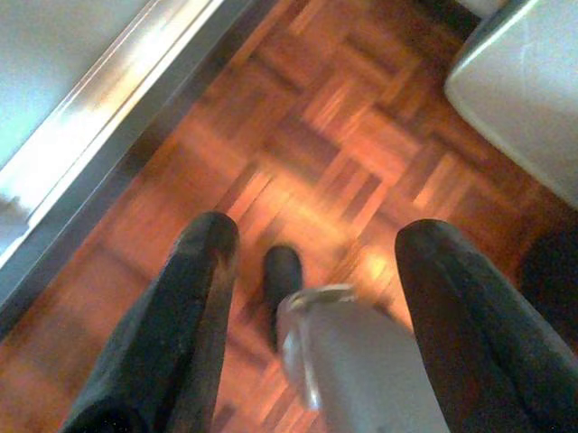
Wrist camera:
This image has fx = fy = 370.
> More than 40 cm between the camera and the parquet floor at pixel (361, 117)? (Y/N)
Y.
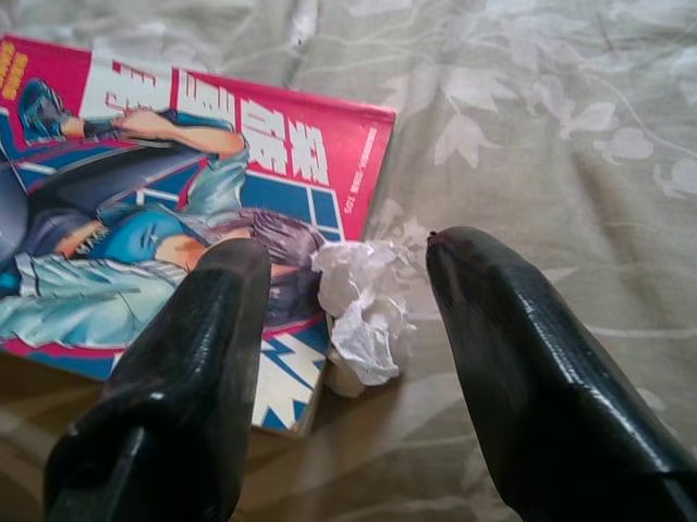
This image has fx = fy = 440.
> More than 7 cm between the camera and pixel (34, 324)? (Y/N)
Y.
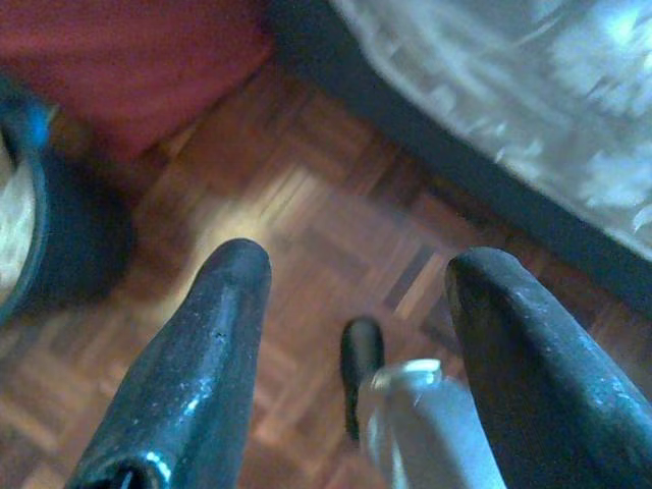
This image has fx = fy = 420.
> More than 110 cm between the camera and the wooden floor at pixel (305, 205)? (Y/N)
N.
